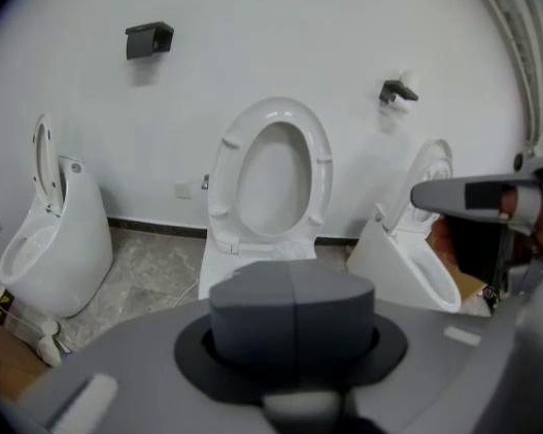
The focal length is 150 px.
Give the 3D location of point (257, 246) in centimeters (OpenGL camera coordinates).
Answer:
(-4.6, -9.3, -48.1)

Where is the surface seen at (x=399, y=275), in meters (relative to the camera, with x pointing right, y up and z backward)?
(0.586, -0.278, -0.559)

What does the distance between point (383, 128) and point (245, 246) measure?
865 mm

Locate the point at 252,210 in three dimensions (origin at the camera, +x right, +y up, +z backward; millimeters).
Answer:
(-58, 19, -481)

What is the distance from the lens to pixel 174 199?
0.809m

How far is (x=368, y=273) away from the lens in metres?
0.770

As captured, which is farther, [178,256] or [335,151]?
[178,256]

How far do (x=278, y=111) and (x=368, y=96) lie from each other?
55.4 cm

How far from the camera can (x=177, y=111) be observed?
54.6 cm

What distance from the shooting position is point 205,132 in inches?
24.28

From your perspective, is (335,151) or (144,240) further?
(144,240)

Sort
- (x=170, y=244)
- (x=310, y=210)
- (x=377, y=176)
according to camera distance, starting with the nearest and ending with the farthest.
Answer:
(x=310, y=210) < (x=377, y=176) < (x=170, y=244)

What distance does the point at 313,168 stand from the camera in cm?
39.8

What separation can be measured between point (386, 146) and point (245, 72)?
0.788m

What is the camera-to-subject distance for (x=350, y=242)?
1138 millimetres

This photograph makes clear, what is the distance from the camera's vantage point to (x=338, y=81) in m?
0.500

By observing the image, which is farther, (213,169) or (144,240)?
(144,240)

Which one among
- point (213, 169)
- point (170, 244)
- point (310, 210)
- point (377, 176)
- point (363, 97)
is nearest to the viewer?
point (213, 169)

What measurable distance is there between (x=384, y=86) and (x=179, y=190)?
1.150 m

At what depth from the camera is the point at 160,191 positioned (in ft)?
2.526

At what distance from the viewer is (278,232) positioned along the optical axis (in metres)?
0.465

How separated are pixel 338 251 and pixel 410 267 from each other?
2.039 feet

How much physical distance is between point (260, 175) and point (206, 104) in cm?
43.6
